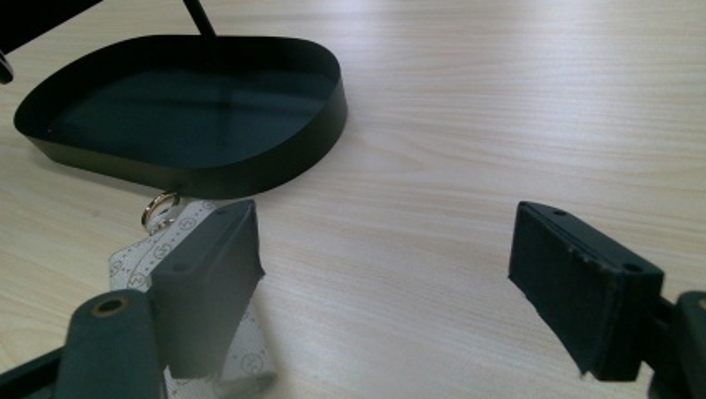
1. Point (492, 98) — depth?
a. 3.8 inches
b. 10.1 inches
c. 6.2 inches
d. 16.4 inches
b.
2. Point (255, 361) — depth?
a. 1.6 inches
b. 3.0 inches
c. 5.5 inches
c.
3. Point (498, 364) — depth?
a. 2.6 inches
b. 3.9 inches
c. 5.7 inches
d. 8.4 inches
c.
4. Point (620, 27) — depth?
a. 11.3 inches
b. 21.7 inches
a.
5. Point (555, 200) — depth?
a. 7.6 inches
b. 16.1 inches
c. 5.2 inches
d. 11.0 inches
a.
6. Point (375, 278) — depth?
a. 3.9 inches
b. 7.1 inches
b.
